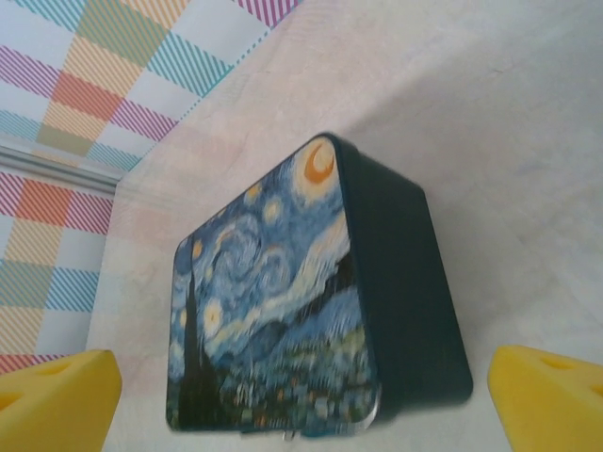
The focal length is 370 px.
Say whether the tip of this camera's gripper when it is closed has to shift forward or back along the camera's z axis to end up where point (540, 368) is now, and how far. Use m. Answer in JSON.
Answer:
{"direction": "back", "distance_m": 0.017}

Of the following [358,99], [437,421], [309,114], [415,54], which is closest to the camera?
[437,421]

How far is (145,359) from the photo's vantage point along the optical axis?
477 millimetres

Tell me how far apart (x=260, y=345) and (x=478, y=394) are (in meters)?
0.104

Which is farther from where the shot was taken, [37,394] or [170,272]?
[170,272]

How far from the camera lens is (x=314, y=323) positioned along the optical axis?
0.155 meters

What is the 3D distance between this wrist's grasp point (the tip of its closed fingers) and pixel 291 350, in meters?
0.072

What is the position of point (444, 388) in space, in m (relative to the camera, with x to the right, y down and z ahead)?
(0.062, 0.067, 0.154)

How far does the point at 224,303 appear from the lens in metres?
0.212

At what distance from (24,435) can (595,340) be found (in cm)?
18.3

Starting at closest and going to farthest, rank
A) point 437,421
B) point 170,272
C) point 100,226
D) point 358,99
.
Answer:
point 437,421 < point 358,99 < point 170,272 < point 100,226

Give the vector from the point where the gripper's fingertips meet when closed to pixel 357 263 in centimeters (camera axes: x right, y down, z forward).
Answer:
(2.2, -2.1, 5.4)

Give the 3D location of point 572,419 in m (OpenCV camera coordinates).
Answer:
(0.050, 0.035, 0.067)

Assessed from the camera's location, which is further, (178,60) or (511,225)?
(178,60)

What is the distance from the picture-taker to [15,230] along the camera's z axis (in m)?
0.743

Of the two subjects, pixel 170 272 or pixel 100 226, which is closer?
pixel 170 272

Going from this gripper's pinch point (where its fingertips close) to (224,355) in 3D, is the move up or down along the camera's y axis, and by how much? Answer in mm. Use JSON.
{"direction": "down", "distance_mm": 35}

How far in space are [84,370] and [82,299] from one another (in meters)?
0.836

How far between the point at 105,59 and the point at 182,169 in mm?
178

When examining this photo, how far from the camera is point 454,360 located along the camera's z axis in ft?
0.552

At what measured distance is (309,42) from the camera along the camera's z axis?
34.9 cm

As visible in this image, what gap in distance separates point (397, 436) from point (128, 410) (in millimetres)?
418

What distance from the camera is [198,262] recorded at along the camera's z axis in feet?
0.819

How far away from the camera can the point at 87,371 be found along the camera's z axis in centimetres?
8.2

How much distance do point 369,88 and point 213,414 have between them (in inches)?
9.36

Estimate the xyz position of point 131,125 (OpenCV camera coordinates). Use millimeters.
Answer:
(-292, -179, 648)

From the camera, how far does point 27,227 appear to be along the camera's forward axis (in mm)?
759
